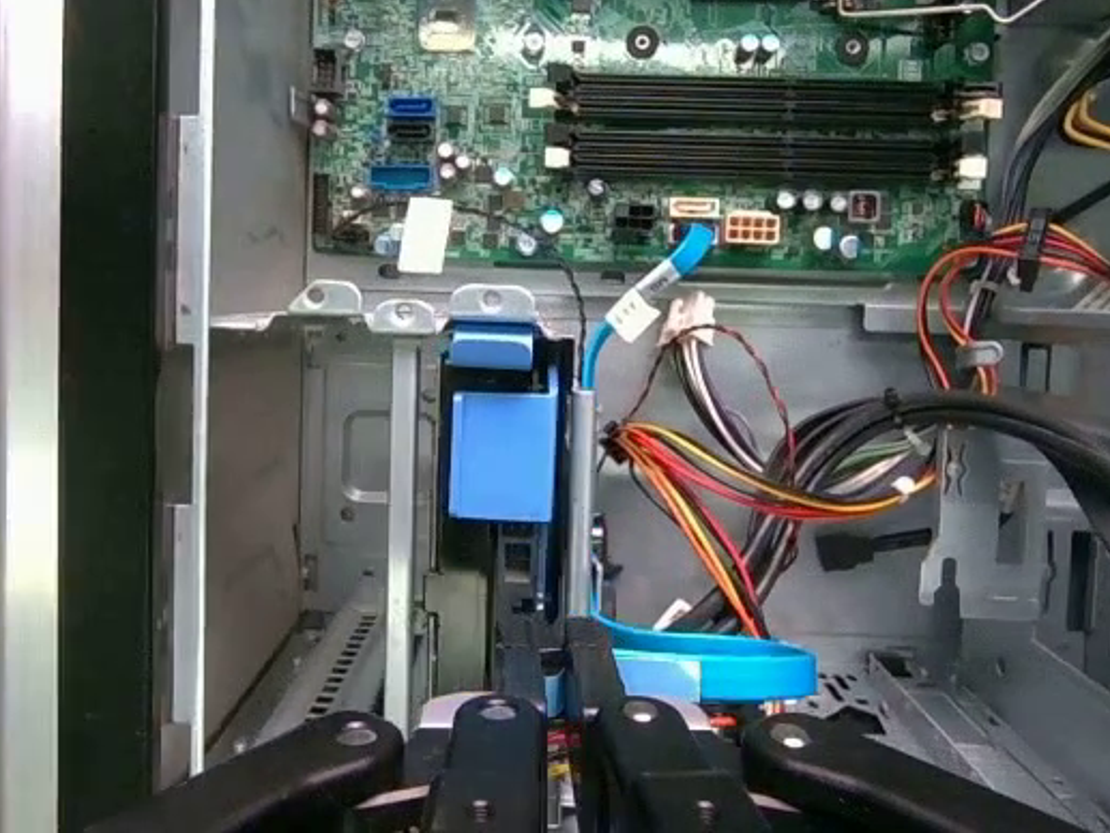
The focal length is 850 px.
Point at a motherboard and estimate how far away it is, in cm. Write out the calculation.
Pixel: (589, 37)
Edges: (316, 21), (994, 41)
Size in the image = √((994 - 316)² + (41 - 21)²) = 678 px
Actual size ≈ 24.7 cm
Depth = focal length × actual size / size in the image = 850 × 24.7 / 678 = 31.0 cm
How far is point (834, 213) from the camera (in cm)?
30.6
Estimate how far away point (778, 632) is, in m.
0.332
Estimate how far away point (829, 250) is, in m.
0.308
